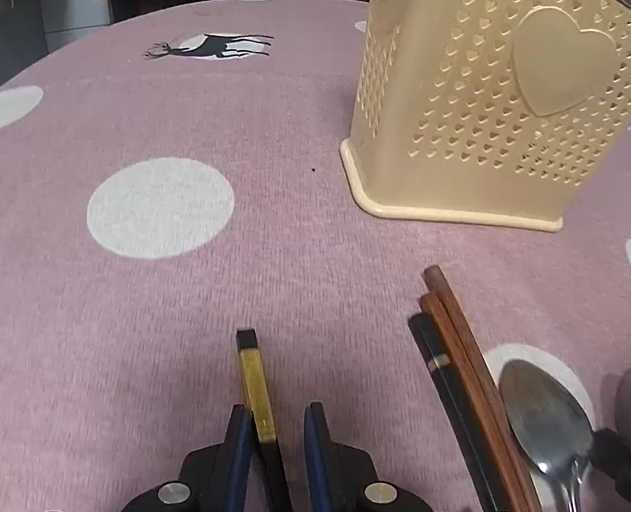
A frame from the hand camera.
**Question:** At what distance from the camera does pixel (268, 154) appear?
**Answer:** I'd estimate 21.4cm.

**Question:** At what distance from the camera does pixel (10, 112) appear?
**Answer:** I'd estimate 22.9cm.

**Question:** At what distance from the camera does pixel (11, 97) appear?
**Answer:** I'd estimate 24.4cm.

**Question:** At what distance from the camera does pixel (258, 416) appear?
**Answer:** I'd estimate 12.2cm.

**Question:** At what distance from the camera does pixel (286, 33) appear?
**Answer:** I'd estimate 34.8cm.

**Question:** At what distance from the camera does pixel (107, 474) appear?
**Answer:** I'd estimate 10.3cm.

